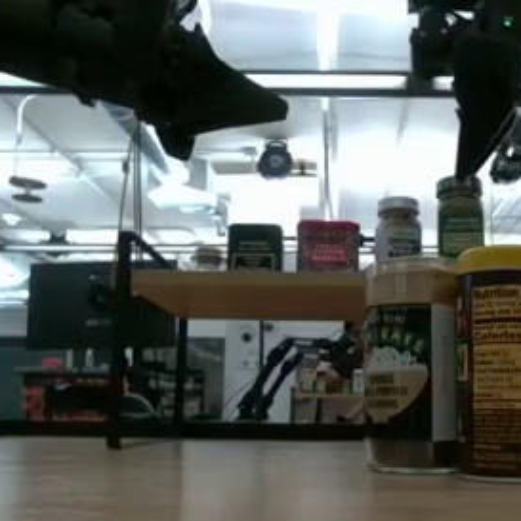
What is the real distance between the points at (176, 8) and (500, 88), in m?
0.27
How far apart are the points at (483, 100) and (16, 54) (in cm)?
36.7
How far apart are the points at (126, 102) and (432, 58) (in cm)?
28.4
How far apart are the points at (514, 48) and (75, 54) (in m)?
0.32
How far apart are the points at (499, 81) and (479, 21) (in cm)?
7.1
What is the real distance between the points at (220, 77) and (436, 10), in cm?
22.8
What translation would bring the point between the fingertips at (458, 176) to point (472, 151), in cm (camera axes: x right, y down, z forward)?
0.6, -1.4, -3.3
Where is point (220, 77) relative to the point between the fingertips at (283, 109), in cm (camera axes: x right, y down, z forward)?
-4.2, -1.5, -2.0
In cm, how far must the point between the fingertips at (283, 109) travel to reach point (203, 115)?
5.8
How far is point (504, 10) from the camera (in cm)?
55.0
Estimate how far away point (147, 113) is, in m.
0.45
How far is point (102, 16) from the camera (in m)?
0.42
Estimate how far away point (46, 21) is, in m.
0.41
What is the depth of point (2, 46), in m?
0.41
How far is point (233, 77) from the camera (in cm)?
43.5
